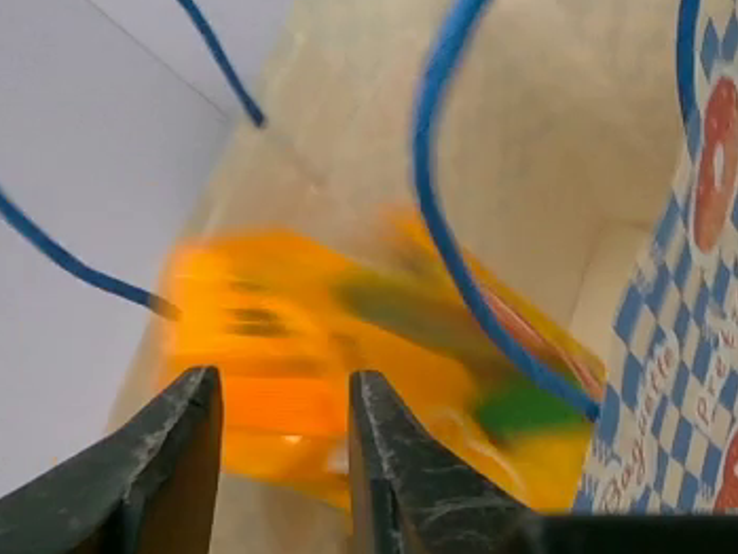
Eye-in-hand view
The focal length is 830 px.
What's the depth to the spot at pixel (117, 60)? Give it in centimeters. Return JSON.
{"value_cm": 67.7}
What's the depth to the spot at pixel (231, 45)? Give it in centimeters. Return JSON.
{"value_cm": 70.3}
What's the depth to the spot at pixel (49, 400)? Give it in centimeters. Return JSON.
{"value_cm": 54.3}
What's the depth to the spot at pixel (151, 64)? Give it in centimeters. Return JSON.
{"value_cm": 71.0}
What's the depth to the spot at pixel (32, 470)? Give it in centimeters. Return JSON.
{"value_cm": 51.9}
